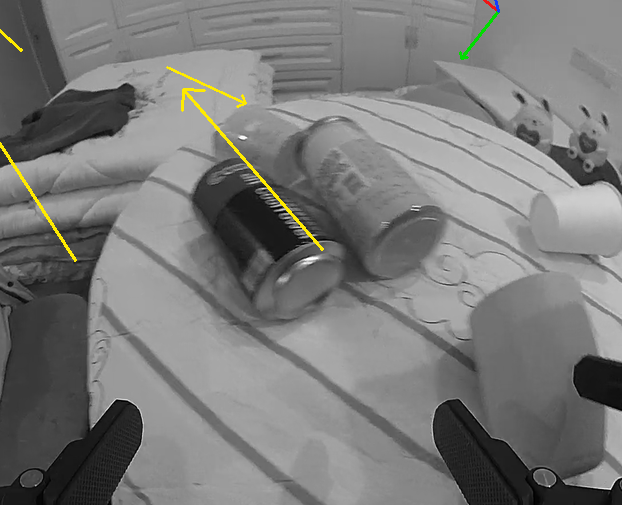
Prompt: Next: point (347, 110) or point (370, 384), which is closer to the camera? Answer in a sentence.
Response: Between point (347, 110) and point (370, 384), the one closer to the camera is point (370, 384).

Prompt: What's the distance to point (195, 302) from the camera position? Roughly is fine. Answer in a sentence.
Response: In camera coordinates, point (195, 302) has a depth of 0.23 m.

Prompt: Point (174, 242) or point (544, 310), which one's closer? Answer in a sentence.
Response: Between point (544, 310) and point (174, 242), the lens is nearest to point (544, 310).

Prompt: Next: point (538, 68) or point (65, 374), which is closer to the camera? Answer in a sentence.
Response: Depth-wise, of point (538, 68) and point (65, 374), the nearer is point (65, 374).

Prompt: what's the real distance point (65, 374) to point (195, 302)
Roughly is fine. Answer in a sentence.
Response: The direct distance between point (65, 374) and point (195, 302) works out to 0.45 m.

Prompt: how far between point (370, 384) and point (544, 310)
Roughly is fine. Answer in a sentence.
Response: Measured in 3D, the distance from point (370, 384) to point (544, 310) is 0.11 m.

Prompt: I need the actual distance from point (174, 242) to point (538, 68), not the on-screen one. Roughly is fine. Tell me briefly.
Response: Straight-line distance, point (174, 242) to point (538, 68): 1.73 m.

